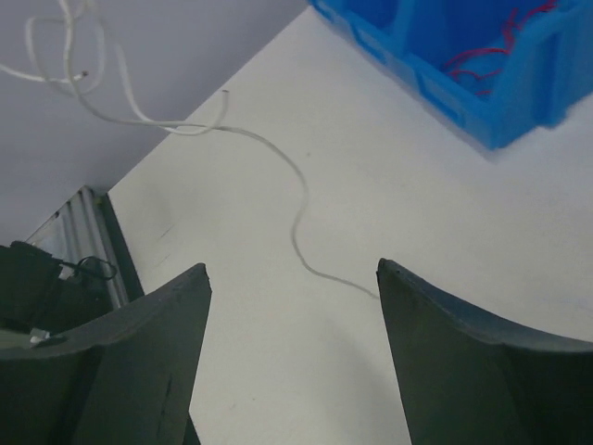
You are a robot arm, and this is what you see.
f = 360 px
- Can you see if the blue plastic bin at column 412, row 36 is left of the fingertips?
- nope
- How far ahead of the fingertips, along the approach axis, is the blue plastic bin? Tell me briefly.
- Around 11.8 in forward.
